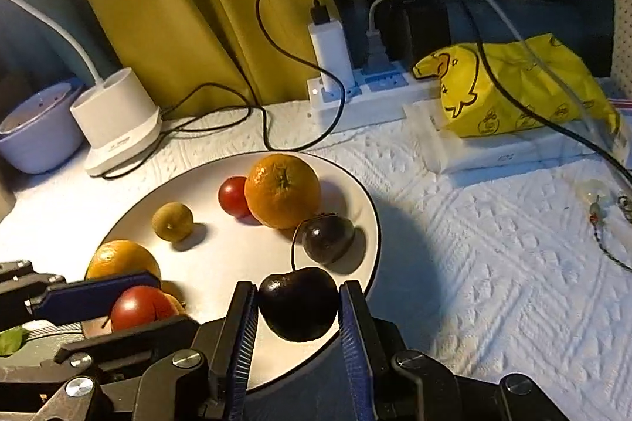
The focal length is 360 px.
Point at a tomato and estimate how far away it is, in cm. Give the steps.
Location: (231, 195)
Opposite edges: (231, 177), (234, 217)
Size in the image = sqrt((234 - 231)^2 + (217 - 177)^2) = 40 px
True size: about 2.6 cm
Depth = focal length * true size / size in the image = 360 * 2.6 / 40 = 23.4 cm
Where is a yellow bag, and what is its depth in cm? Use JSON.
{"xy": [475, 108], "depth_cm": 20.2}
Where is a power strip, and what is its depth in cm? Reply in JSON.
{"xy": [381, 92], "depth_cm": 28.8}
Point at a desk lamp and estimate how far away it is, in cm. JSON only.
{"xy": [120, 121], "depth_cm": 37.1}
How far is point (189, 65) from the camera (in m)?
0.37
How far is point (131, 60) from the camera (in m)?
0.37
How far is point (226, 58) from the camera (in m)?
0.36
